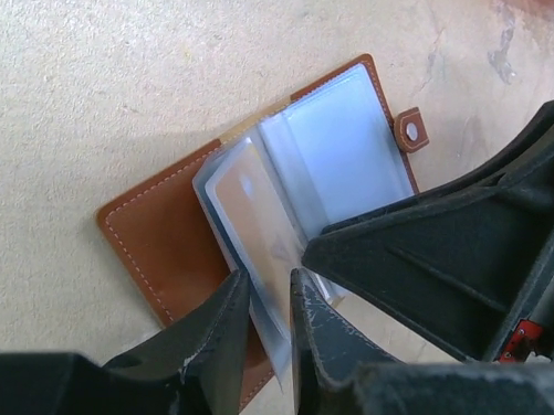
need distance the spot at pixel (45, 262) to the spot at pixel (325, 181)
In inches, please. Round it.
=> 5 in
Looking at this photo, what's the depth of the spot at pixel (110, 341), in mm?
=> 161 mm
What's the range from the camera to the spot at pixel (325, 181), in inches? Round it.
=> 8 in
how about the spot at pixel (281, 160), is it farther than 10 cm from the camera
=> Yes
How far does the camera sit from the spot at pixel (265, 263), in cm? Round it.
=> 18 cm
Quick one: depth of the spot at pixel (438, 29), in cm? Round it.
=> 27 cm
